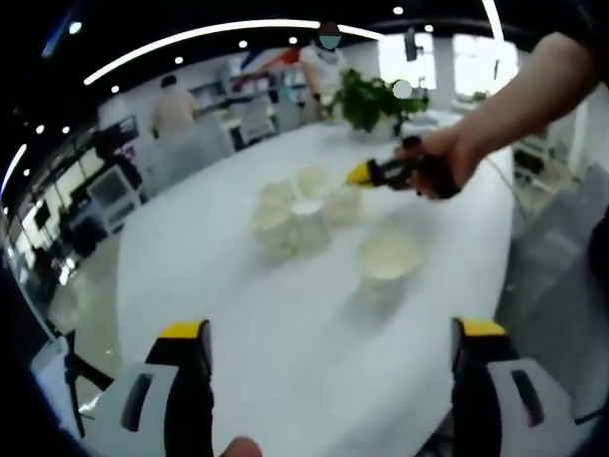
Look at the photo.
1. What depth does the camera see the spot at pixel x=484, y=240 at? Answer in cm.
Around 29.6 cm.
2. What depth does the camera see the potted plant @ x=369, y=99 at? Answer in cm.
Around 64.2 cm.
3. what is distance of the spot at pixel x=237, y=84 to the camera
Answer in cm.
Around 404.4 cm.
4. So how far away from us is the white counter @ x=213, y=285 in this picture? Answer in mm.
Around 356 mm.
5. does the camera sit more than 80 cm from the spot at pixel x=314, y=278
No.
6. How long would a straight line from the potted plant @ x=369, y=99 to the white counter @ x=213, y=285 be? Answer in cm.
Around 74.3 cm.
